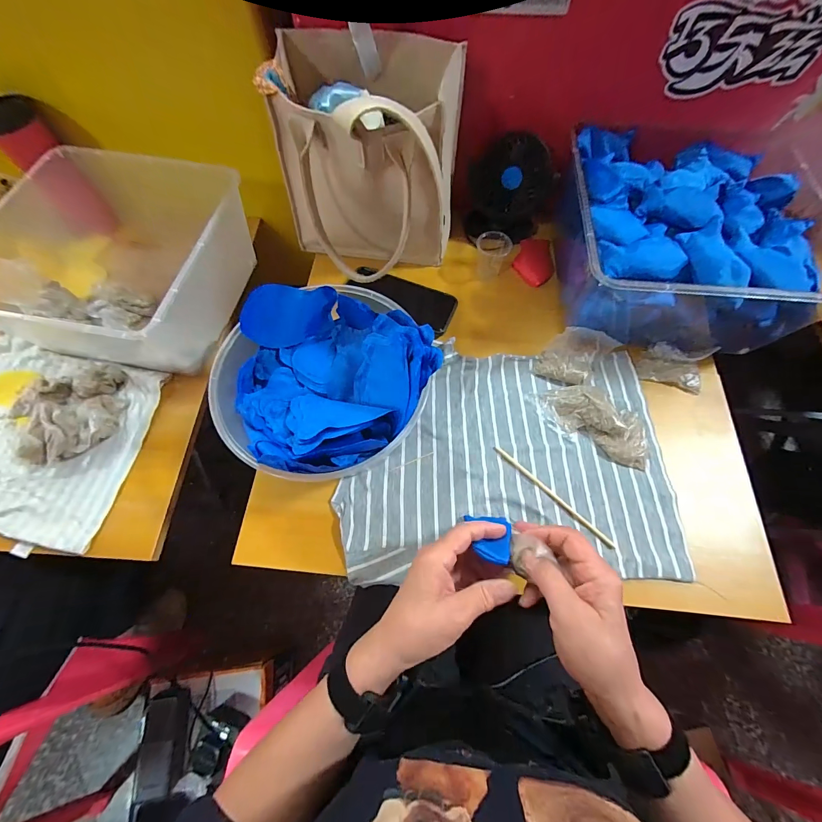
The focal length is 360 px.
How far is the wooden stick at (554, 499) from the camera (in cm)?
41.8
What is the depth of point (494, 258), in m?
0.510
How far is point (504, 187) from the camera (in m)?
0.506
